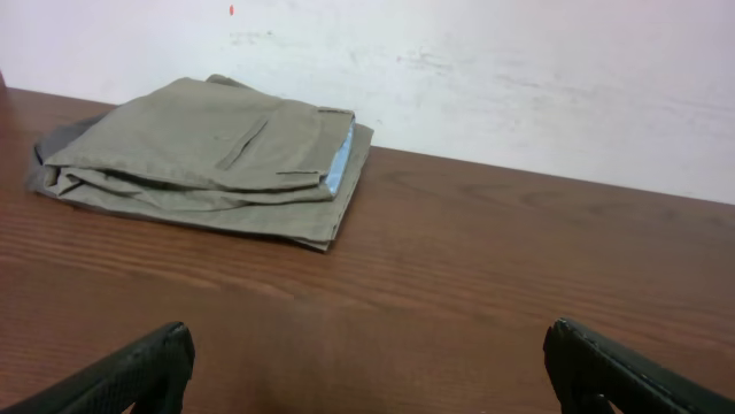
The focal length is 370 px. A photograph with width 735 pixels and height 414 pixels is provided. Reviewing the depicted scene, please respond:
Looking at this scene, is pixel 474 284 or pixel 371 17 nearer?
pixel 474 284

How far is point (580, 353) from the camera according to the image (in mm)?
80

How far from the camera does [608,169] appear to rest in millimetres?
629

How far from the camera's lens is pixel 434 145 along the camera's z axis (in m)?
0.61

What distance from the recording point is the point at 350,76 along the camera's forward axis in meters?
0.56

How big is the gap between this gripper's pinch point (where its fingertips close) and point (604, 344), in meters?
0.05

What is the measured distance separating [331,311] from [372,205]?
0.583 ft

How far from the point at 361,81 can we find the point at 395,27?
0.293 feet

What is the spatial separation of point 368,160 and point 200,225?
0.28m

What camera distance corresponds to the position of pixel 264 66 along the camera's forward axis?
1.810 ft

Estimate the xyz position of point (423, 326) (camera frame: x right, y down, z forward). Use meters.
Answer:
(0.044, 0.100, 0.314)

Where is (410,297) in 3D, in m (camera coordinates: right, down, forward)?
(0.036, 0.082, 0.340)

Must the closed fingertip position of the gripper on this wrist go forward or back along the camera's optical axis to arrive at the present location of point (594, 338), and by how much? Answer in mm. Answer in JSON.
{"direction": "back", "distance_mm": 17}

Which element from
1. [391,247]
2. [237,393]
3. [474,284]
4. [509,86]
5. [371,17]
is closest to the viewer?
[237,393]

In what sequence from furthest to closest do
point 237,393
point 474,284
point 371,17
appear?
point 371,17
point 474,284
point 237,393

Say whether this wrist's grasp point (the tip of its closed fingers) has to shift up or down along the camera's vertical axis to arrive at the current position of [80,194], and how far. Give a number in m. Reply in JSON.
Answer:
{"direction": "up", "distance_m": 0.046}

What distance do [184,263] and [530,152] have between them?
0.54 metres

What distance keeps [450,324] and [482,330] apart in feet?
0.09

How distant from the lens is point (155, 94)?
1.594 ft

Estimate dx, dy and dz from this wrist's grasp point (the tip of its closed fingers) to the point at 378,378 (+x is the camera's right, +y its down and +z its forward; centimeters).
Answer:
(0.7, 8.9, 17.0)

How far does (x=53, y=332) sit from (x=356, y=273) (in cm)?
22.9

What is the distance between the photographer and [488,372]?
28.6 cm

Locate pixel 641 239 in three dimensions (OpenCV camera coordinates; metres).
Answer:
(0.369, 0.044, 0.503)

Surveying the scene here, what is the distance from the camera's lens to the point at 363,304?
1.061 feet

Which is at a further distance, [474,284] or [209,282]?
[474,284]

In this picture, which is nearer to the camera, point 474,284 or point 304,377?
point 304,377

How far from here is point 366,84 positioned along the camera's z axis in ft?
1.85
